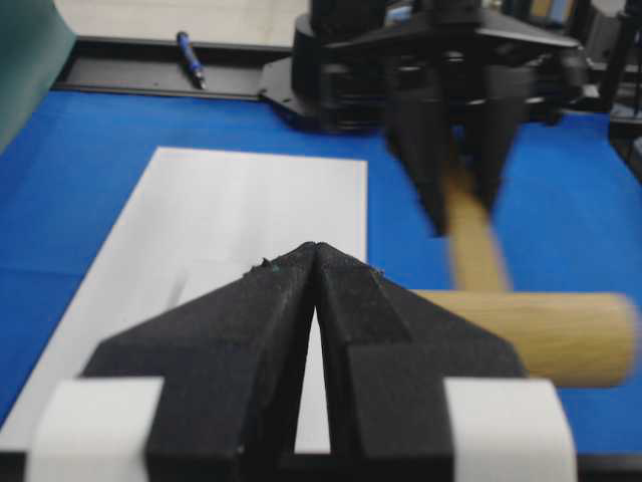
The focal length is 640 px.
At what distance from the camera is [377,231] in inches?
22.86

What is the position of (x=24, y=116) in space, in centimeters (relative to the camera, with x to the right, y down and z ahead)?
(-32.0, -13.5, 71.4)

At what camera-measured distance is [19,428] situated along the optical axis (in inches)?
15.55

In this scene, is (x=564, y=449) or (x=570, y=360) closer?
(x=564, y=449)

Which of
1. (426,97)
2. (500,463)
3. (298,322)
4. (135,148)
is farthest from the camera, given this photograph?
(135,148)

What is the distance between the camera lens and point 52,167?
0.644m

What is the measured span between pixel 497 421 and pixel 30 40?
820 millimetres

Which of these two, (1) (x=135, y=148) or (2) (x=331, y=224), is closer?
(2) (x=331, y=224)

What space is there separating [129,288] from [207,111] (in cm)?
31.8

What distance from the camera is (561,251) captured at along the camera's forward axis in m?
0.570

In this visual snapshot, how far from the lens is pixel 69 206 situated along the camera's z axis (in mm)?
592

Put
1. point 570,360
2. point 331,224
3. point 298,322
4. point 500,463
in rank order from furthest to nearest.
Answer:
point 331,224 → point 570,360 → point 298,322 → point 500,463

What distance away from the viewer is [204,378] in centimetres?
7.8

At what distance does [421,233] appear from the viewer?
582 mm

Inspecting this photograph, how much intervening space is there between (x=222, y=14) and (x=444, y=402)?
136.23 inches

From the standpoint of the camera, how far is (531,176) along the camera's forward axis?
2.202 feet

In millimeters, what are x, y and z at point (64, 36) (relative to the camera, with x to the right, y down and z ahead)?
(-330, -270, 856)

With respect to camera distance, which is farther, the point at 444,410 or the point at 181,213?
the point at 181,213

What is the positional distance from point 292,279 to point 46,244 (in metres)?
0.474

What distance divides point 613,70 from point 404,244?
44.1cm

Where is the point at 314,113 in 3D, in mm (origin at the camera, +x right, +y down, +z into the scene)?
(5, -140, 725)

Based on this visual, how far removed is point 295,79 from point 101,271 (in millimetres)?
365

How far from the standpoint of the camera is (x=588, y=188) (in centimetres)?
65.7
